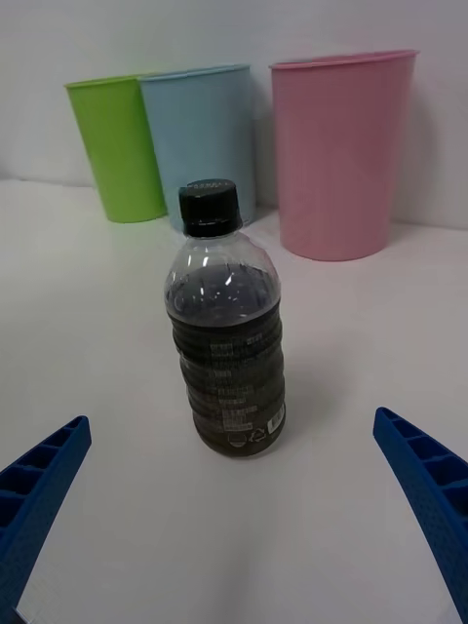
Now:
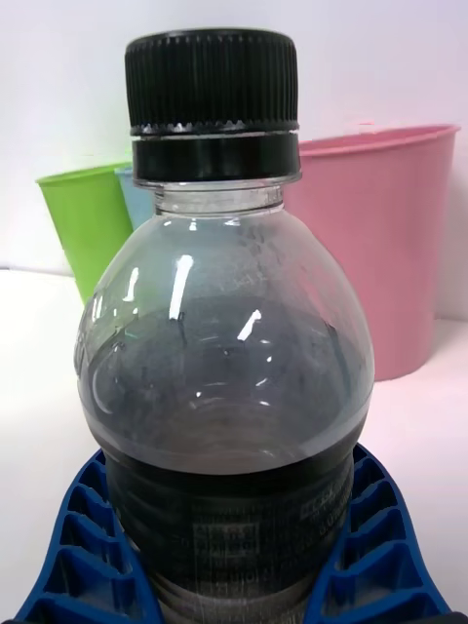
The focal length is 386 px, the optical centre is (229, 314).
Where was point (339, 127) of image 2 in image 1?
[331, 48]
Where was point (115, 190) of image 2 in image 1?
[135, 97]
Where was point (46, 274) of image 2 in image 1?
[60, 184]
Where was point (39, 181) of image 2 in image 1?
[67, 86]
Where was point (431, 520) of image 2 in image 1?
[360, 332]
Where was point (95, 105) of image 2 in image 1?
[113, 15]
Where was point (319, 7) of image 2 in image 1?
out of view
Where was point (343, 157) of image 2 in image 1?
[324, 70]
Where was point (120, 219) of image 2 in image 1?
[138, 125]
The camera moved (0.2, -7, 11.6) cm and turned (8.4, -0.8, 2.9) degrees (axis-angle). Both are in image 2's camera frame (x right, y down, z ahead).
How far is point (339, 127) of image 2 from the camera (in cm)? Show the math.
Same point in image 1: (331, 48)
Lens distortion: too large to triangulate
Depth by eye ≈ 43.6 cm
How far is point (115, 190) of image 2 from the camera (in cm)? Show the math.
Same point in image 1: (135, 97)
Lens distortion: small
Without the rotation = (135, 97) rotated by (-8.4, 0.8, -2.9) degrees = (138, 171)
Shift in x = 138 - 115 = 23 px
Pixels from centre = 138 - 229 = -91 px
Depth = (focal length × move right - pixels from centre × move ahead) / shift = (386 × 0.2 - (-91) × 11.6) / 23 = (77.2 - (-1055.6)) / 23 = 1132.8 / 23 = 49.3 cm
